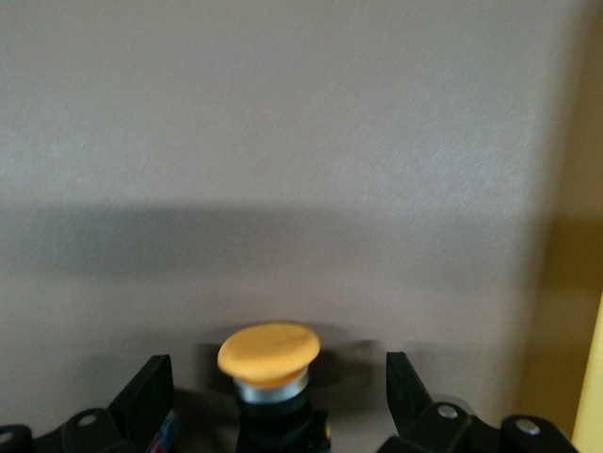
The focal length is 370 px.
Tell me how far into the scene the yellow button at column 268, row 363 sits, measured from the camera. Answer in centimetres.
13.1 cm
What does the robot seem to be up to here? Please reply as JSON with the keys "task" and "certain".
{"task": "unclear; the camera looks at a mostly bare grey surface and nothing is visibly being held", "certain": false}
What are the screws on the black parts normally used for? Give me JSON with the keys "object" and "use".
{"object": "screws", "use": "fastening parts together"}
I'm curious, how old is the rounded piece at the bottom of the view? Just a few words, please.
Can't tell from a photo.
